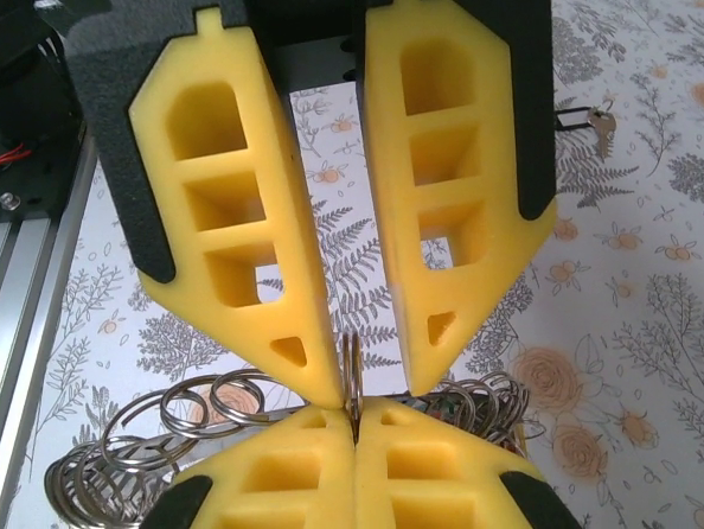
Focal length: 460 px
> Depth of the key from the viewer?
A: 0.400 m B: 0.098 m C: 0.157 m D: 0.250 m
A
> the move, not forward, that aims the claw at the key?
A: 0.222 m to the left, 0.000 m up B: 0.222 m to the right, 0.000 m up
B
